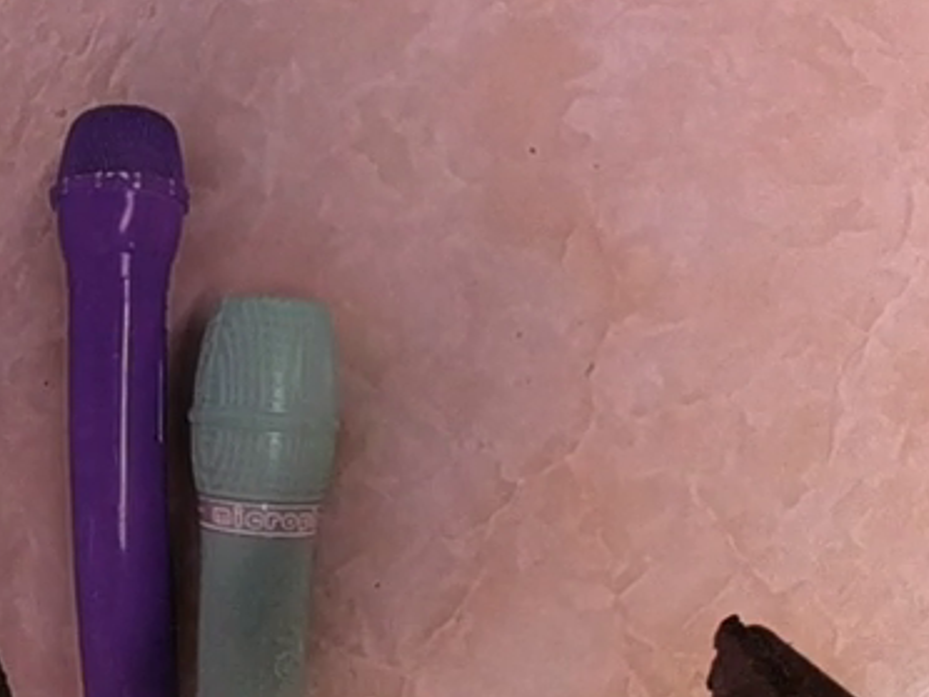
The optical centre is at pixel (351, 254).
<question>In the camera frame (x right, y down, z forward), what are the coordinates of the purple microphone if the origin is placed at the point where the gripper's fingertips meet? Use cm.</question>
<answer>[-7.7, -6.9, 18.7]</answer>
